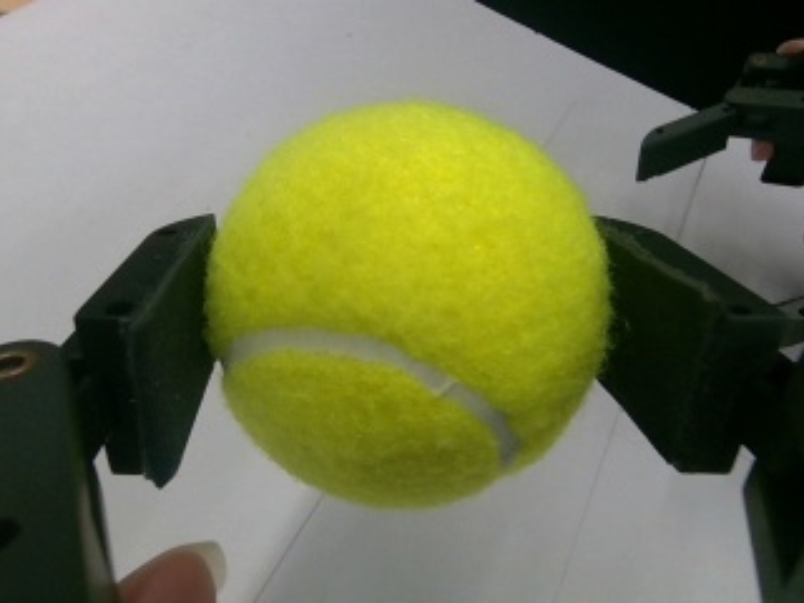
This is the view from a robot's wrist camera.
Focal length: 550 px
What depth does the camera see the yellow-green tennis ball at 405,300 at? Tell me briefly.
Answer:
The distance from the camera to the yellow-green tennis ball at 405,300 is 5.9 cm.
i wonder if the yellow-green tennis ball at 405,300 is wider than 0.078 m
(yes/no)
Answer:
No.
